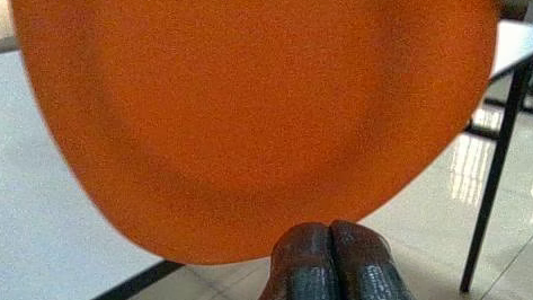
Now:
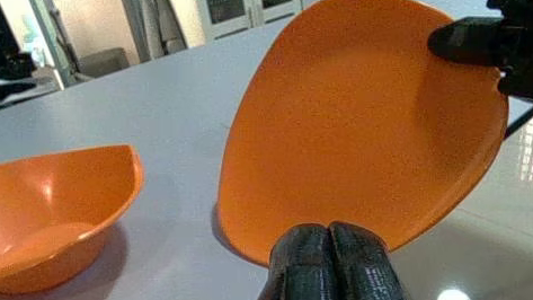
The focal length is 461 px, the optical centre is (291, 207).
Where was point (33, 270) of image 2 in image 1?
out of view
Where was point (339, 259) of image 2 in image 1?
on the gripper
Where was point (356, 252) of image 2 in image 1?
on the gripper
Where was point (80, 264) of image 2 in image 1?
out of view
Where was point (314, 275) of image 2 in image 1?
on the gripper
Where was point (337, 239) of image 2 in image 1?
on the gripper
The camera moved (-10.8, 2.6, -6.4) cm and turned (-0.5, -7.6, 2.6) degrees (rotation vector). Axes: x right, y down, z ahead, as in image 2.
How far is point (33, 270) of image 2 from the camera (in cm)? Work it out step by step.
In image 1: out of view, so can't triangulate
Estimated depth ≈ 30.8 cm
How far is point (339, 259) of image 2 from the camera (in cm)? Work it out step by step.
In image 1: it moves with the camera, so can't triangulate
Estimated depth ≈ 7.9 cm
